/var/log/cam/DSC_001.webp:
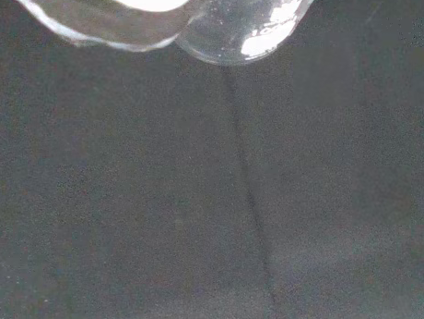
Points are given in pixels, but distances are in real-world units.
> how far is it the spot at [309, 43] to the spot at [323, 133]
approx. 6.6 centimeters
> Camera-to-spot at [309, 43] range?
approx. 40.2 centimeters
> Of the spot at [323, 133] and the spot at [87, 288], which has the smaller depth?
the spot at [87, 288]
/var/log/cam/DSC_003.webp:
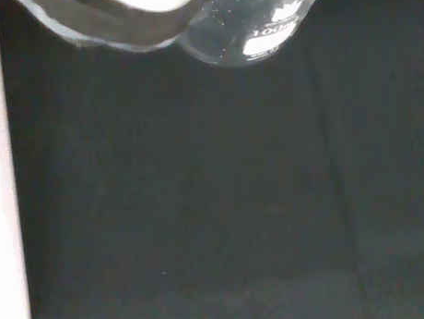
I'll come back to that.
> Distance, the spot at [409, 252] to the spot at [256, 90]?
approx. 16.0 centimeters
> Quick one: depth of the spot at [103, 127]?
approx. 38.5 centimeters
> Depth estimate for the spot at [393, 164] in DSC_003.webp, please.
approx. 41.2 centimeters
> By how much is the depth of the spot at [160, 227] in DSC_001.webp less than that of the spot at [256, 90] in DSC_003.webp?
6.1 centimeters
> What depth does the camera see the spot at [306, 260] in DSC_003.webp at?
approx. 38.5 centimeters
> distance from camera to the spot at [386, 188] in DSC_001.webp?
approx. 39.0 centimeters
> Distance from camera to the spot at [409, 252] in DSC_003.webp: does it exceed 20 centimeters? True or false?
true
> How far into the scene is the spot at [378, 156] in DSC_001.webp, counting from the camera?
approx. 39.5 centimeters
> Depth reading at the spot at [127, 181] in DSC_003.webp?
approx. 37.8 centimeters
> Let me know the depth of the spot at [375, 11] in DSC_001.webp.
approx. 42.2 centimeters
